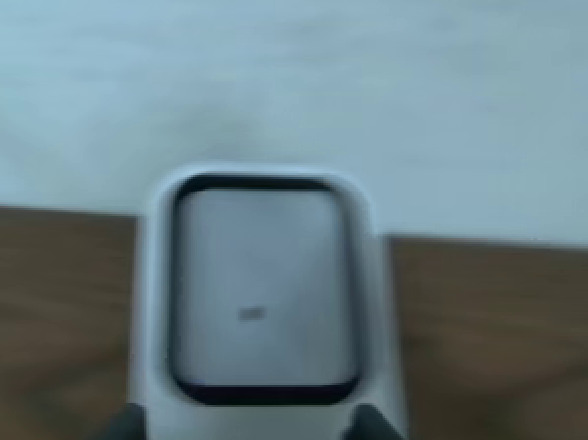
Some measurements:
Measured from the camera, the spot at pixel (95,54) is 263 millimetres away.
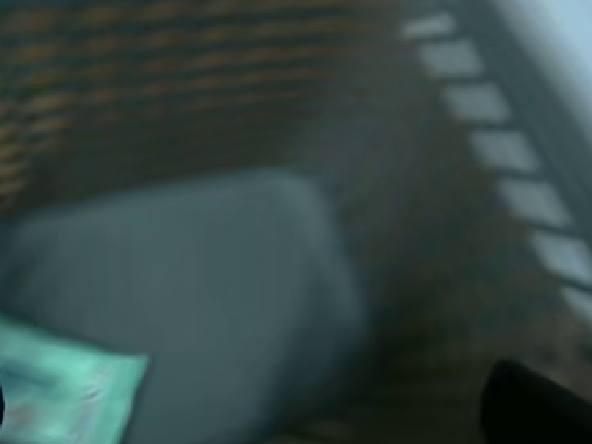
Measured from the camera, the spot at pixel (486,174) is 345 millimetres away.
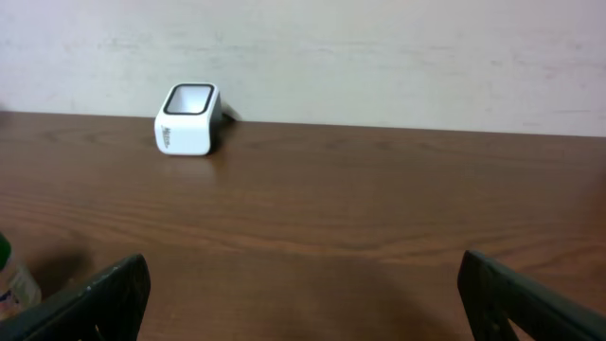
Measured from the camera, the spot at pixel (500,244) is 329 millimetres away.
